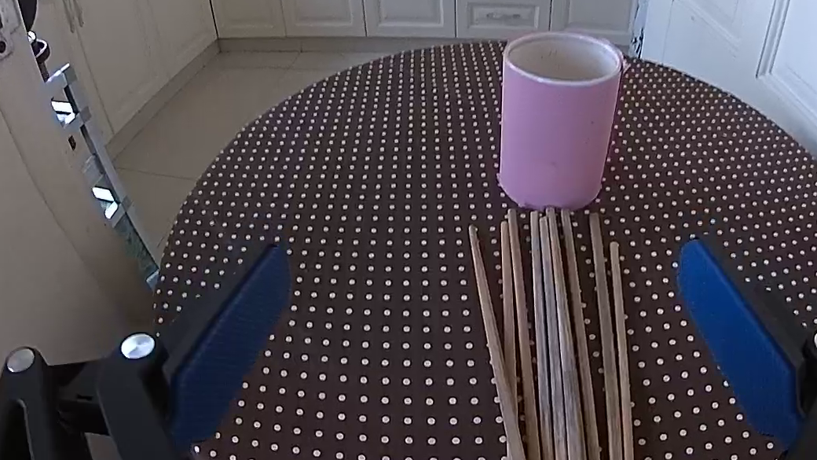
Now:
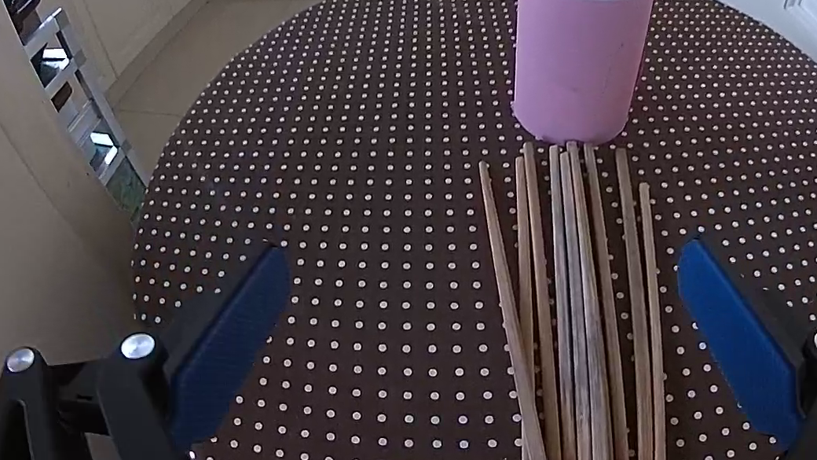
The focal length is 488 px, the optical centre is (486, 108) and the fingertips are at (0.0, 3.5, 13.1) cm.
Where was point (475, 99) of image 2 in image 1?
[465, 171]
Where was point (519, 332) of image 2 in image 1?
[504, 367]
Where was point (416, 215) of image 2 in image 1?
[414, 271]
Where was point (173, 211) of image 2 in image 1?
[193, 262]
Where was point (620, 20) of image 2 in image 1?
[592, 102]
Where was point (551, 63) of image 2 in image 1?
[532, 141]
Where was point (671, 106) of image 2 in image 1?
[640, 175]
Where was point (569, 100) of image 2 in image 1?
[547, 172]
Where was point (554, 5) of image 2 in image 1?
[533, 91]
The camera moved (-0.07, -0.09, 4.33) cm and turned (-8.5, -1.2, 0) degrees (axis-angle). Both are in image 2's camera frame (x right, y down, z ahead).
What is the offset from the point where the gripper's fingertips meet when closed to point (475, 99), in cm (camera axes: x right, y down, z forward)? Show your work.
Match in image 1: (465, 171)
Lens distortion: small
With the camera's turn undone = (465, 171) rotated by (8.5, 1.2, 0) degrees = (475, 98)
Parallax in y = 98 - 99 = -1 px, too small to triangulate
Depth ~ 34.3 cm
Right of the camera = (x - centre x) * depth / focal length = (475 - 486) * 34.3 / 488 = -0.8 cm
Down from the camera = (y - centre y) * depth / focal length = (99 - 108) * 34.3 / 488 = -0.6 cm
Offset = (right, down, depth) - fingertips = (-0.8, -0.6, 34.3) - (0.0, 3.5, 13.1) = (-0.8, -4.1, 21.2) cm
Would closing now pinch that exact spot? no
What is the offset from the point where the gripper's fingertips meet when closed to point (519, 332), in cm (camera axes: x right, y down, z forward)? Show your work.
Match in image 1: (504, 367)
Lens distortion: too large to triangulate
Depth ~ 20.4 cm
Right of the camera ~ 1.5 cm
Down from the camera ~ 10.1 cm
Offset = (right, down, depth) - fingertips = (1.5, 10.1, 20.4) - (0.0, 3.5, 13.1) = (1.5, 6.6, 7.3) cm
Would closing now pinch that exact spot? no
